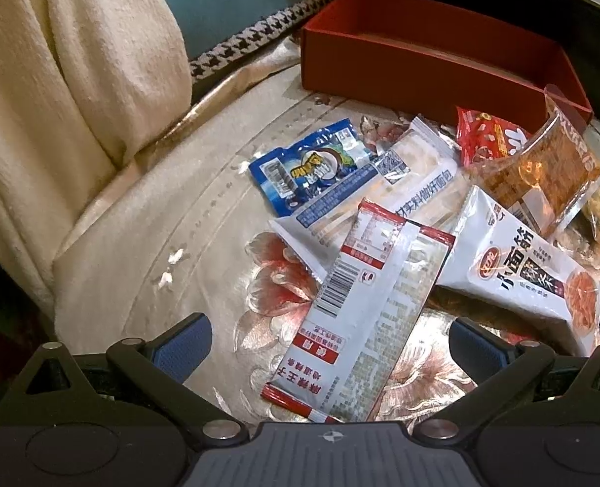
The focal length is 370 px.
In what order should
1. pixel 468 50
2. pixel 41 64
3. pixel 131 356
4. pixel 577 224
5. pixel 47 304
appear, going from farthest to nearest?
pixel 468 50, pixel 47 304, pixel 577 224, pixel 41 64, pixel 131 356

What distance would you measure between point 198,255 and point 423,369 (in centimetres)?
17.0

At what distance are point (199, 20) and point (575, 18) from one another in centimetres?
42.7

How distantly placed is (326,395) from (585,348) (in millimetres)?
173

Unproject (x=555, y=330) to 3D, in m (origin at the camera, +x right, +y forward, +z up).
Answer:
(0.163, 0.192, -0.058)

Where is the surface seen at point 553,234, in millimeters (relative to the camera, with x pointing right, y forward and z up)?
(187, 227, 6)

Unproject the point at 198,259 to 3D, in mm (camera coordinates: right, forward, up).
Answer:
(-73, 257, -12)

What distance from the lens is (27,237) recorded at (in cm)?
24.1

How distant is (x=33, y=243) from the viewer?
249 millimetres

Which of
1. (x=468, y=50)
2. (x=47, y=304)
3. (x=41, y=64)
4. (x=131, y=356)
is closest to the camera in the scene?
(x=131, y=356)

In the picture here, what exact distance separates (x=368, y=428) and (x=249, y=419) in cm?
16.3

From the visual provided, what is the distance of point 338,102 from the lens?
0.34m

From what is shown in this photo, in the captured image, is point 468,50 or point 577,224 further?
point 468,50

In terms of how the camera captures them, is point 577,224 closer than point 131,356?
No

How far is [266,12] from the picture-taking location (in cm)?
33.1

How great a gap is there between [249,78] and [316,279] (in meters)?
0.24

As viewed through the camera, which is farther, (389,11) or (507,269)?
(389,11)

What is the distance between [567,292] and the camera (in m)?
0.20

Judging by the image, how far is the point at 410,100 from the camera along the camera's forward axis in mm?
320

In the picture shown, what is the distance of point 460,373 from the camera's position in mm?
201

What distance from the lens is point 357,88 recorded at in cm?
33.2

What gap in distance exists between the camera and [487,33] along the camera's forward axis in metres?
0.37

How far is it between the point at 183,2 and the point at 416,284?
0.30 meters
